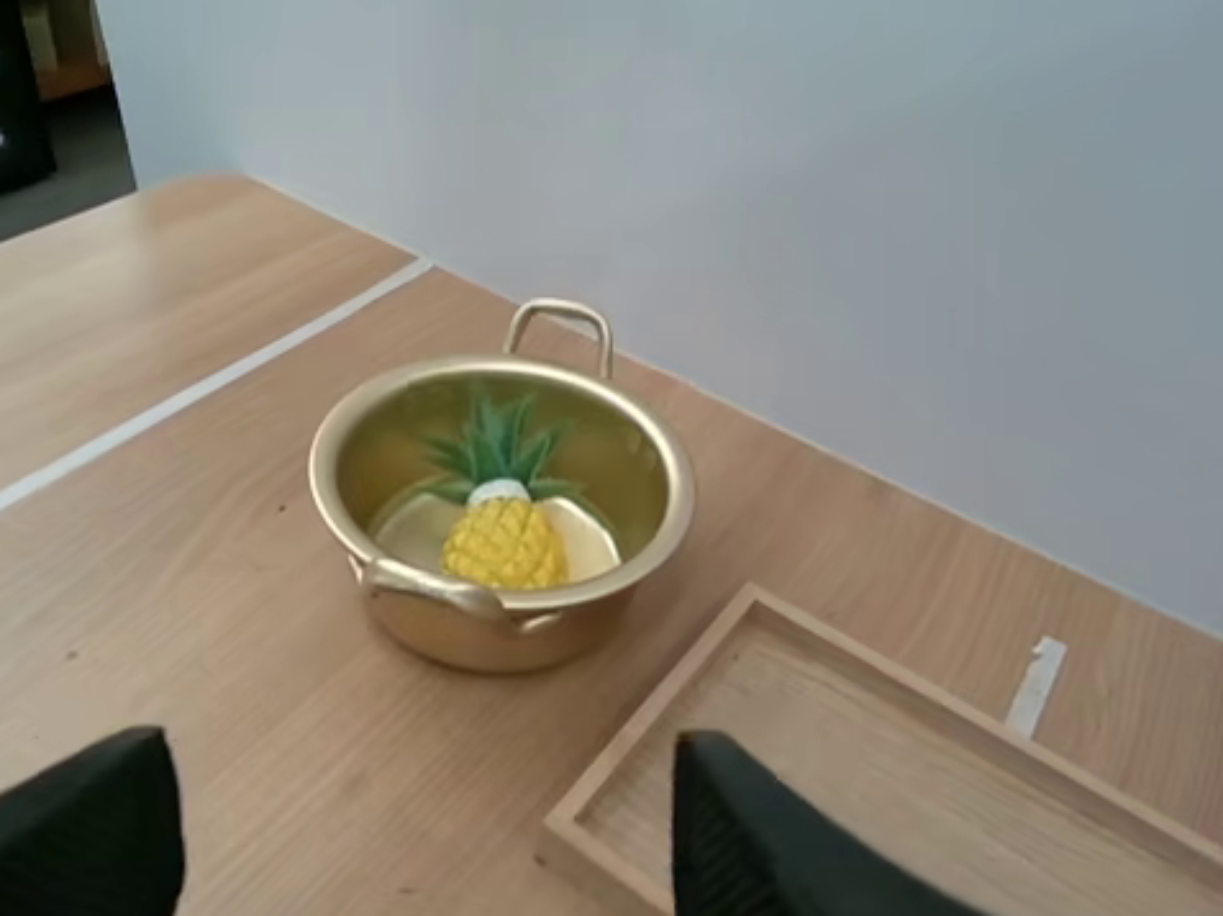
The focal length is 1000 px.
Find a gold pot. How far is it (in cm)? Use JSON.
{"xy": [619, 452], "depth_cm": 48.0}
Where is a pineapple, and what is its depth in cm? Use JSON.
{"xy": [506, 545], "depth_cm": 41.3}
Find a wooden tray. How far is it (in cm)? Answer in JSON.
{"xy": [978, 812], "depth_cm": 39.7}
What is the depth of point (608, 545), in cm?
48.7
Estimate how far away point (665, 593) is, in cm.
48.3
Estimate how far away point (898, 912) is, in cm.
7.3
